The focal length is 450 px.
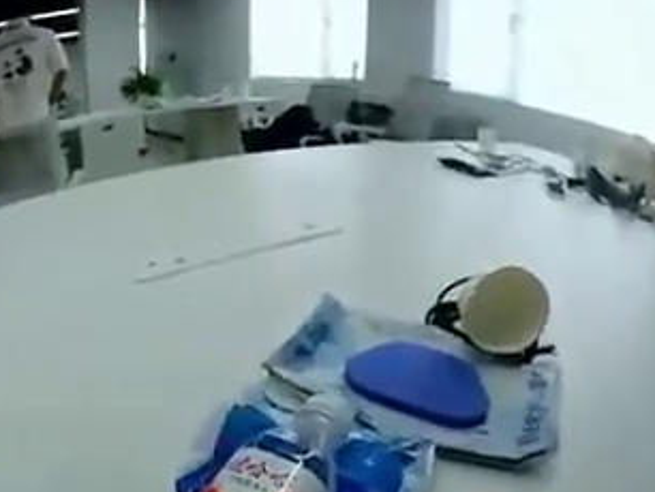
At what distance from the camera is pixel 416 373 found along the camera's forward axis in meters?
0.327

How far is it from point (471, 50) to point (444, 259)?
2.514 metres

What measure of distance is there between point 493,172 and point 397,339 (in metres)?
0.921

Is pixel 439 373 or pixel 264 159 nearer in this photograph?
pixel 439 373

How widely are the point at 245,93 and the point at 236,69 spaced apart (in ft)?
4.744

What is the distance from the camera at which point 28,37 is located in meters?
1.934

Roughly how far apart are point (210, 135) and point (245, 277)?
343.8 centimetres

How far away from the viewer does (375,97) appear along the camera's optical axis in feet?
10.697

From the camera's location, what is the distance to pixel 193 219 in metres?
0.683

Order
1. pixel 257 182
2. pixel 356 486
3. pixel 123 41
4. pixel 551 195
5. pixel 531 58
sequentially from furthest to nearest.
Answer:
pixel 123 41 → pixel 531 58 → pixel 551 195 → pixel 257 182 → pixel 356 486

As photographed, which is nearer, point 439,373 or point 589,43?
point 439,373

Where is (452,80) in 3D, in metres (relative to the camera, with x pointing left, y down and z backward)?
(-0.817, -1.113, -2.767)

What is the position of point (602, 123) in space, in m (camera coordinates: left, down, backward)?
(-1.458, -0.729, -2.050)

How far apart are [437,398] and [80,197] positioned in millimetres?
820

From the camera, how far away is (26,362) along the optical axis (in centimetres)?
33.1

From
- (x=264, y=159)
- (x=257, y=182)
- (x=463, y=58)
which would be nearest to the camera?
(x=257, y=182)

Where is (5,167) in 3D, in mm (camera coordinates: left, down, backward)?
(1318, -402, -1534)

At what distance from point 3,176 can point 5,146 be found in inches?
5.48

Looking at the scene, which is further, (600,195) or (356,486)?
(600,195)

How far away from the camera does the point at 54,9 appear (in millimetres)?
4526

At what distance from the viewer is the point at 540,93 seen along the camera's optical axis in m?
2.309

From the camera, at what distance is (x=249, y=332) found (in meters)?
0.394

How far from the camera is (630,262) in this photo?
0.657 meters
